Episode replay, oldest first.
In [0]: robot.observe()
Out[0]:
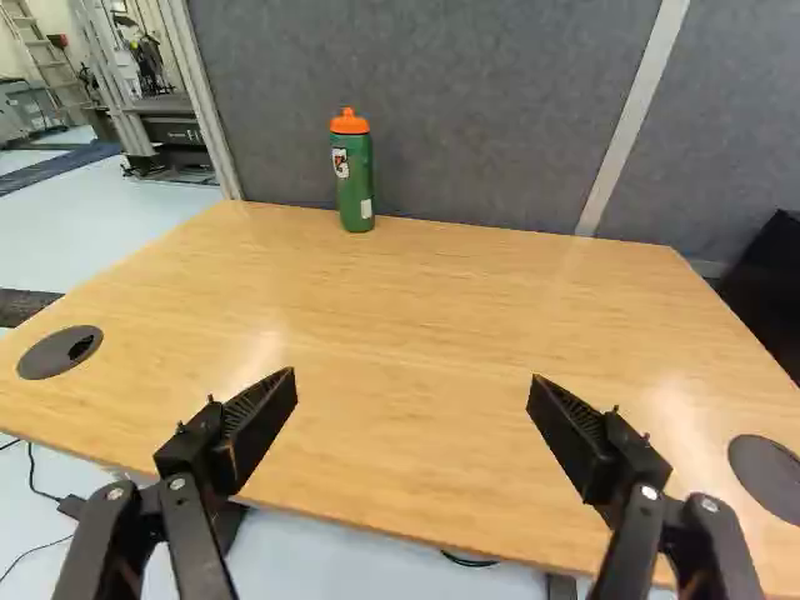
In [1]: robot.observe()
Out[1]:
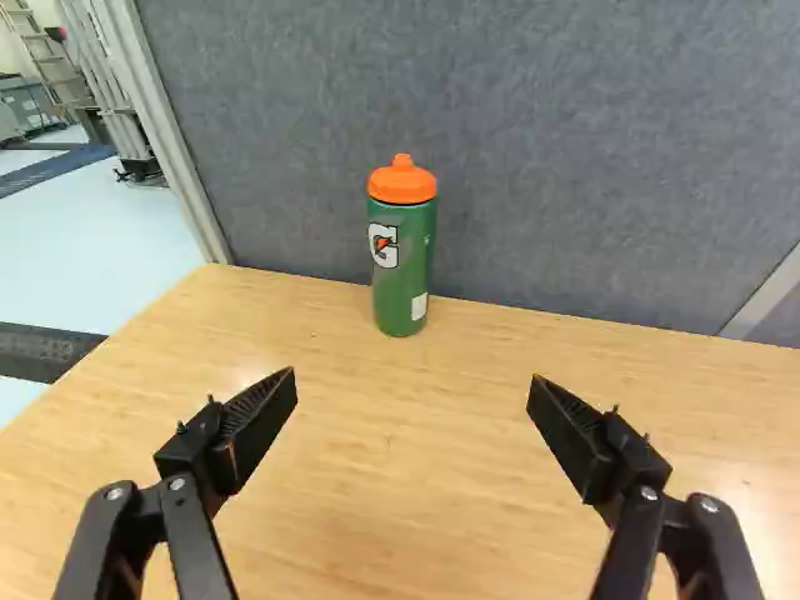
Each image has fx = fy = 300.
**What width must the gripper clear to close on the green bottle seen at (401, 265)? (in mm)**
68 mm wide.

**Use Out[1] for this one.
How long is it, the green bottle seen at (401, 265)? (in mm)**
Estimated 217 mm.

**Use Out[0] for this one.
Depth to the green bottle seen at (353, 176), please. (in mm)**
The green bottle seen at (353, 176) sits about 556 mm away.

